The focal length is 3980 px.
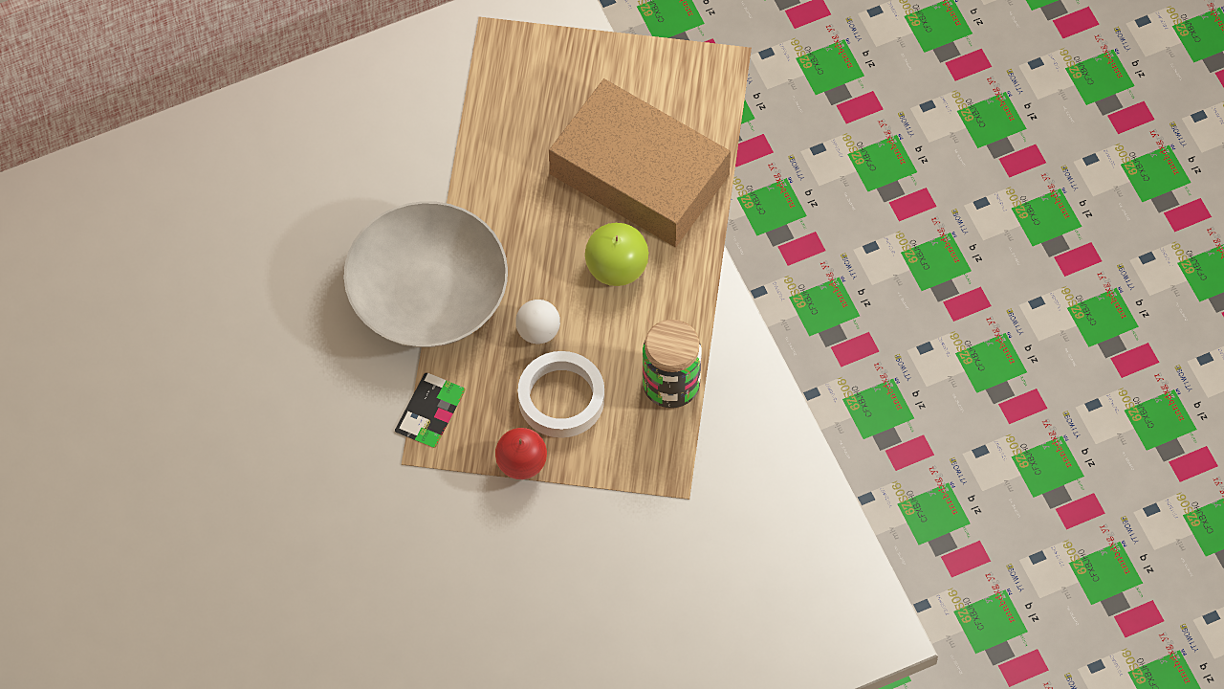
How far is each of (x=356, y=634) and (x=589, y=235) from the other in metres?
0.586

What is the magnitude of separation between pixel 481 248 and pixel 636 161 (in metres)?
0.214

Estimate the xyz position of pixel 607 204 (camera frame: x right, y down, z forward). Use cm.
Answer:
(-0.5, -17.0, 483.1)

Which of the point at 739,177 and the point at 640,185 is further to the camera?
the point at 739,177

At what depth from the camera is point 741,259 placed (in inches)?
220.30

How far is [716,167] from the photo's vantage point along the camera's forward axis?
15.730ft

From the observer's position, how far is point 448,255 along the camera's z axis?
15.767ft

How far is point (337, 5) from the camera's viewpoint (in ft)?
16.497

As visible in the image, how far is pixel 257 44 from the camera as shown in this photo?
197.94 inches

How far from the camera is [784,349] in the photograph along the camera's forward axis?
5532 millimetres

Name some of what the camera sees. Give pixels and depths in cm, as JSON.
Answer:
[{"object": "ball", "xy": [537, 322], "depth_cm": 471.5}, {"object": "jar", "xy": [671, 364], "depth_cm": 462.3}]

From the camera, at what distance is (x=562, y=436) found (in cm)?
470.0

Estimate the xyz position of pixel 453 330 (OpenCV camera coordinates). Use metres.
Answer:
(-0.189, -0.017, 4.752)

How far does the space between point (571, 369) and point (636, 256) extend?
6.12 inches

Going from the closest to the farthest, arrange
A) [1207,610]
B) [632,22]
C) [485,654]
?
[485,654] < [1207,610] < [632,22]

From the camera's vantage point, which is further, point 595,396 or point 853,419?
point 853,419

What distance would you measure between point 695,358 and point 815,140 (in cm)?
110.7

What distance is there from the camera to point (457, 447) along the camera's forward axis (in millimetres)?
4697
